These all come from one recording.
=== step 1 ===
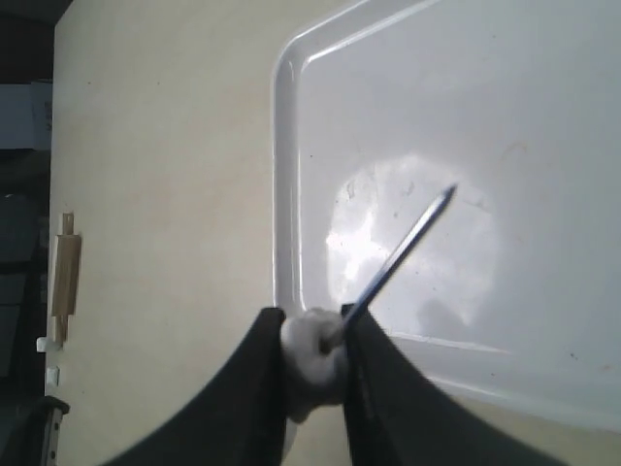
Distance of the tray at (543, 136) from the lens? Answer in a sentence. From where the picture was taken, the tray at (543, 136) is about 18.5 cm away.
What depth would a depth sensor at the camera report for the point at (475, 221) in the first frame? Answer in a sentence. From where the picture was taken, the point at (475, 221) in the first frame is about 20.6 cm away.
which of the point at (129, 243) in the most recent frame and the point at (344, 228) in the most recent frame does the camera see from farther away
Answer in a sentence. Checking the point at (129, 243) in the most recent frame against the point at (344, 228) in the most recent frame, the farther from the camera turns out to be the point at (129, 243) in the most recent frame.
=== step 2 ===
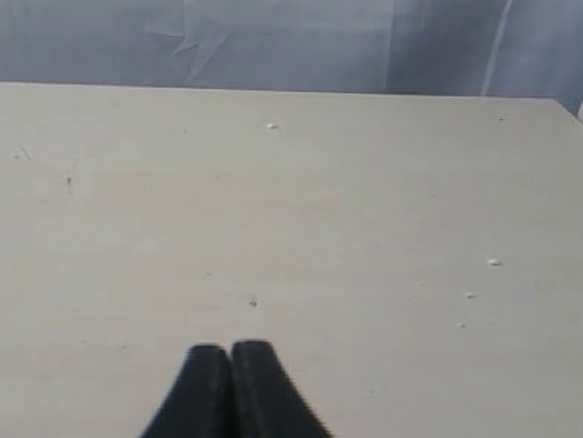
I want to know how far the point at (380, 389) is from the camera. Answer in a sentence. The point at (380, 389) has a depth from the camera of 37.3 cm.
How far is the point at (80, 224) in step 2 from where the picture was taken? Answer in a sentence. Measured from the camera, the point at (80, 224) in step 2 is 46.7 cm away.
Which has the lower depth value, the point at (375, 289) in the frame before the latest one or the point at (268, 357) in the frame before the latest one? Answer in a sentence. When the point at (375, 289) in the frame before the latest one and the point at (268, 357) in the frame before the latest one are compared by distance to the camera, the closer is the point at (268, 357) in the frame before the latest one.
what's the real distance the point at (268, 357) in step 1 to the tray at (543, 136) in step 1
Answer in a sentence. distance from the point at (268, 357) in step 1 to the tray at (543, 136) in step 1 is roughly 14.7 cm
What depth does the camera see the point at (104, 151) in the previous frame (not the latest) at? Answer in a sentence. The range from the camera to the point at (104, 151) in the previous frame (not the latest) is 60.8 cm.
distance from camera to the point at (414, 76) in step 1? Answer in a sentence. The point at (414, 76) in step 1 appears at a camera distance of 23.3 cm.
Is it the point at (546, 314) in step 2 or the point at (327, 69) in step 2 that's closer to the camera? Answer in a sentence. Between the point at (546, 314) in step 2 and the point at (327, 69) in step 2, the one more in the foreground is the point at (546, 314) in step 2.
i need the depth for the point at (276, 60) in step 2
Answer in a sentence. Along the camera's viewing axis, the point at (276, 60) in step 2 is 80.3 cm out.
